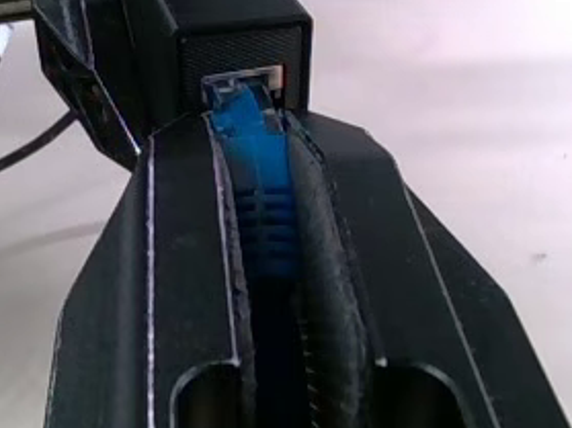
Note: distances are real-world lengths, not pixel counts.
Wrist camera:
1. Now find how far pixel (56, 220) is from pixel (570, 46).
The real-world distance between pixel (570, 46) and pixel (56, 220) is approximately 26.6 cm.
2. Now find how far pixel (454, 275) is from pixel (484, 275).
The real-world distance between pixel (484, 275) and pixel (454, 275) is approximately 0.3 cm.
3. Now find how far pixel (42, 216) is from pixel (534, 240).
The real-world distance between pixel (534, 240) and pixel (42, 216) is approximately 20.1 cm.
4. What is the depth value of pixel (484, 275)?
The camera is separated from pixel (484, 275) by 7.2 cm.
